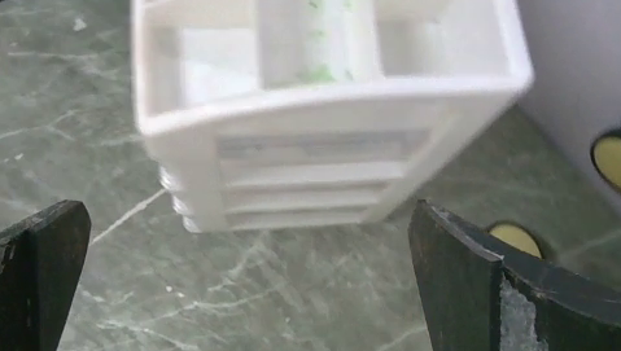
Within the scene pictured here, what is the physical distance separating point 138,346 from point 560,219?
0.368 metres

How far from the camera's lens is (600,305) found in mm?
81

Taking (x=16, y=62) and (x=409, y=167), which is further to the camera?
(x=16, y=62)

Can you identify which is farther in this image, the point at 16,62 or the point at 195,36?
the point at 16,62

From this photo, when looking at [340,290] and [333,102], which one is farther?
[340,290]

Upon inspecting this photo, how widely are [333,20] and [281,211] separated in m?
0.165

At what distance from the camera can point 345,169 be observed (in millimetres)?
324

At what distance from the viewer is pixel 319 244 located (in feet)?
1.553

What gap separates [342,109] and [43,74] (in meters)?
0.359

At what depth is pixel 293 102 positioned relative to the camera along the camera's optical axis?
0.778 ft

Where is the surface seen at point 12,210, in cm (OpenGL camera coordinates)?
(-24.8, -2.9, -45.2)

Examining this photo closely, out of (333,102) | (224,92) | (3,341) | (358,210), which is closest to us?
(3,341)

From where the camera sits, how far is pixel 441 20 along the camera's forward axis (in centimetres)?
29.7

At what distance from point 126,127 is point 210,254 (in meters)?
0.135

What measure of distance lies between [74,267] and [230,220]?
0.959 ft

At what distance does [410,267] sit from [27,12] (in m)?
0.418

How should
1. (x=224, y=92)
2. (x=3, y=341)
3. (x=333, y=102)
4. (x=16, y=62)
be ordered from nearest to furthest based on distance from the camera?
(x=3, y=341)
(x=333, y=102)
(x=224, y=92)
(x=16, y=62)

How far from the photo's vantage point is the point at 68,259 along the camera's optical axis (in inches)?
5.20

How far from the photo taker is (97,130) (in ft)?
1.573

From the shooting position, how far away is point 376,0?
28.3 centimetres

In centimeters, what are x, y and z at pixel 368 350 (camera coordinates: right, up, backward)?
(4.5, -13.7, -45.4)

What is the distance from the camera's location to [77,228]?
0.457ft

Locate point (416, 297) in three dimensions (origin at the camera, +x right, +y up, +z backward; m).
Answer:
(0.085, -0.098, -0.470)
